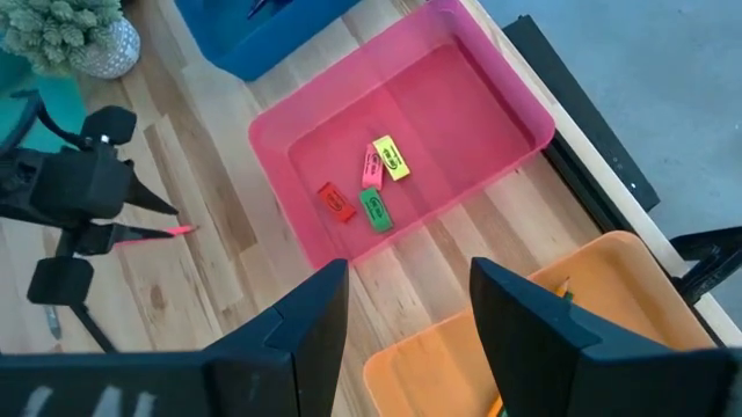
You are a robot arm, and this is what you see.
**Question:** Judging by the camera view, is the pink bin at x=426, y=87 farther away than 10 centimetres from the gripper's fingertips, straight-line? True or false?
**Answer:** true

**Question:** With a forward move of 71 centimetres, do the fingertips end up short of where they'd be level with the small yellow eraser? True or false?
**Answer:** false

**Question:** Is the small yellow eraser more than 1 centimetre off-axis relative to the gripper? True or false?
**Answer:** true

